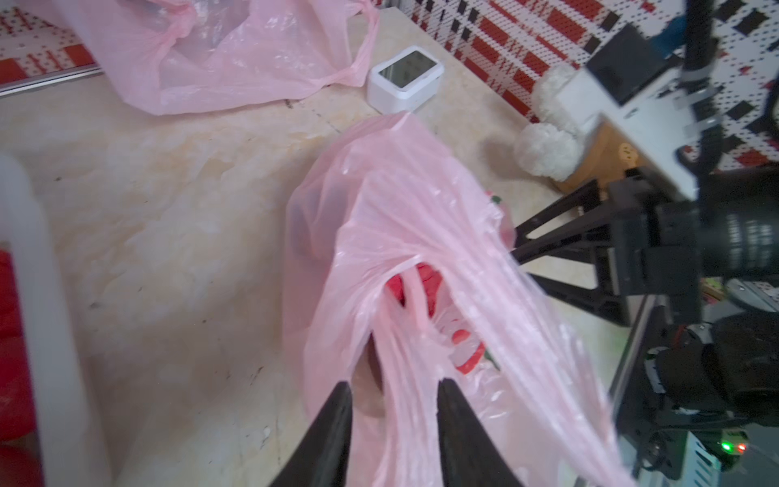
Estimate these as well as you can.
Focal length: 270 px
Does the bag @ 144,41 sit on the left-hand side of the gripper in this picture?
yep
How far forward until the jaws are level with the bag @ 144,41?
27.4 cm
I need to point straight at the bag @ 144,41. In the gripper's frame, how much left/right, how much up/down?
left by 25.4 cm, up by 13.3 cm
